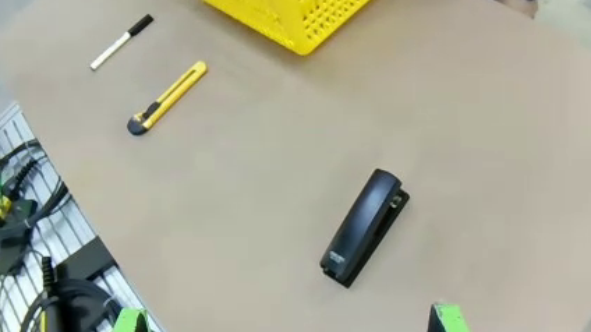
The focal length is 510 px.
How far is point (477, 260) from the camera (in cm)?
47.4
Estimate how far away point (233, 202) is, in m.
0.593
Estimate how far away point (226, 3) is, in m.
0.711
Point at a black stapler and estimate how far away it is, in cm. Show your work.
Position in the image: (382, 200)
Endpoints: (330, 277), (396, 177)
Apparent size = √((396 - 330)² + (277 - 177)²) = 120 px
Actual size ≈ 11.7 cm
Distance from the camera = focal length × actual size / apparent size = 510 × 11.7 / 120 = 49.7 cm
